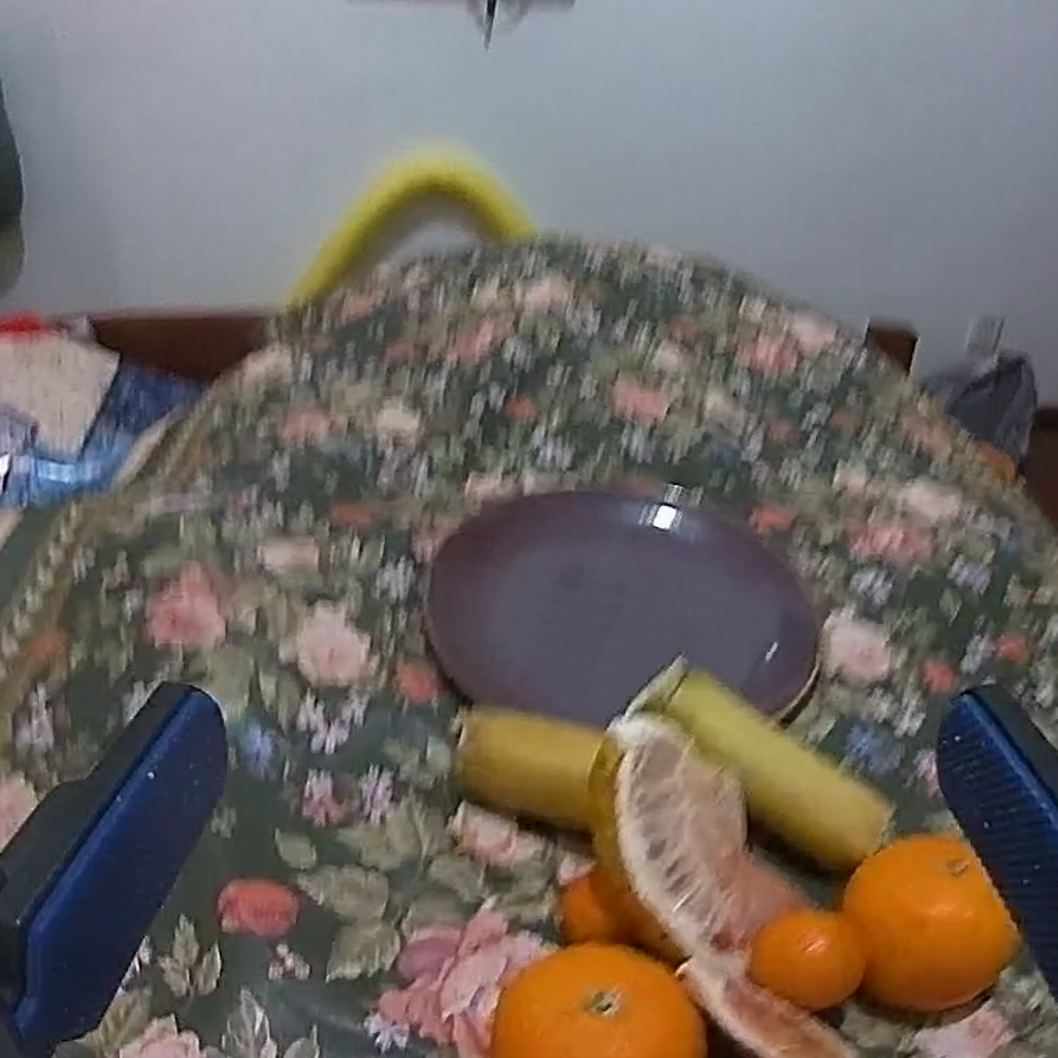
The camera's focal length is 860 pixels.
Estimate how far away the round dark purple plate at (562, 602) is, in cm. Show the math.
Physical size ~ 19.4 cm
Edge pixels: (426, 607), (812, 607)
Apparent size = 812 - 426 = 386 px
Distance = focal length * physical size / apparent size = 860 * 19.4 / 386 = 43.2 cm
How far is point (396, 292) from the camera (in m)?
0.807
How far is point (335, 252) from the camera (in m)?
1.565
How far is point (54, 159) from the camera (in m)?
1.406
